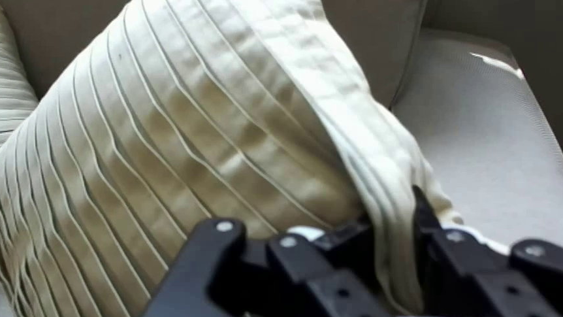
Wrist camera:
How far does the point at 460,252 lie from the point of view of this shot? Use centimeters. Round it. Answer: 12 cm
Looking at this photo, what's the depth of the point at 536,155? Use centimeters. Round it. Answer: 61 cm
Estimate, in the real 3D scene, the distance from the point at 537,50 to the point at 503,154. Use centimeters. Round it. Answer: 40 cm
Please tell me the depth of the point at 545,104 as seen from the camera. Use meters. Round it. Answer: 0.98 m
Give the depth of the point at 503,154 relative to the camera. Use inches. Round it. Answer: 24 in
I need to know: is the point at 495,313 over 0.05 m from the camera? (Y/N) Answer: Y
